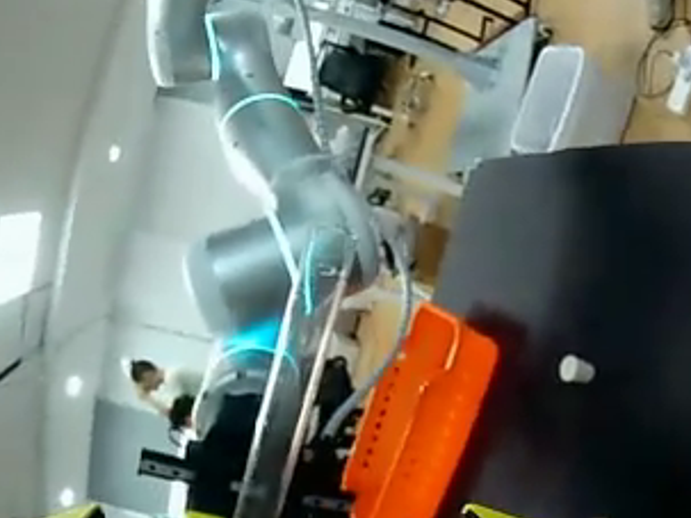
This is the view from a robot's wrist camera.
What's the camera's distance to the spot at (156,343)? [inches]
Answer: Somewhere near 203.3 inches.
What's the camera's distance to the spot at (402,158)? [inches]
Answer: Somewhere near 161.4 inches.
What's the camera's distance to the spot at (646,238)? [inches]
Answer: Somewhere near 14.0 inches.
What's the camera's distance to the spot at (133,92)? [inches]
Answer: Somewhere near 166.8 inches.
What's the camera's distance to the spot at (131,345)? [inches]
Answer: Somewhere near 201.5 inches.
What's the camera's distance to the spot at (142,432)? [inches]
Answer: Somewhere near 202.9 inches.
